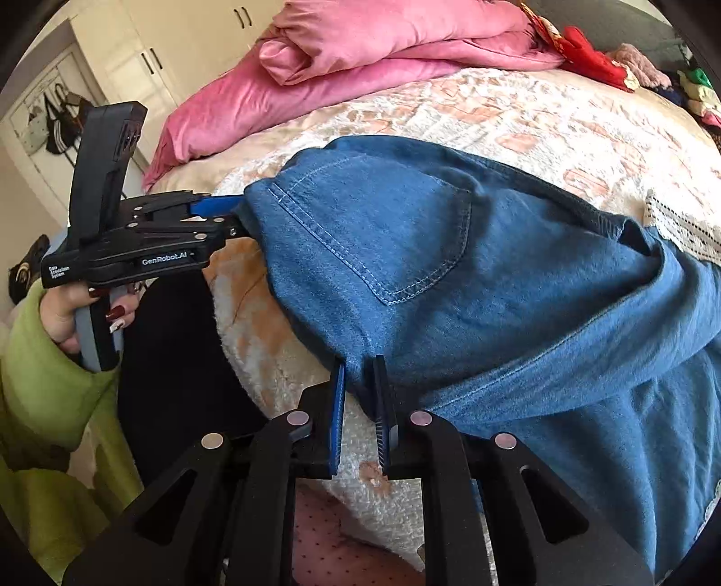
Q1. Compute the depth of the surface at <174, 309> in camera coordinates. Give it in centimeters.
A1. 24.0 centimeters

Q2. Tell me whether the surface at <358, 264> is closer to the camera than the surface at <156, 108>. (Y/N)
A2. Y

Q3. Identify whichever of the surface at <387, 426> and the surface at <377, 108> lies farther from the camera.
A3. The surface at <377, 108>

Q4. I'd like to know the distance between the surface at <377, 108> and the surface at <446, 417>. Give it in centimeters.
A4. 42.8 centimeters

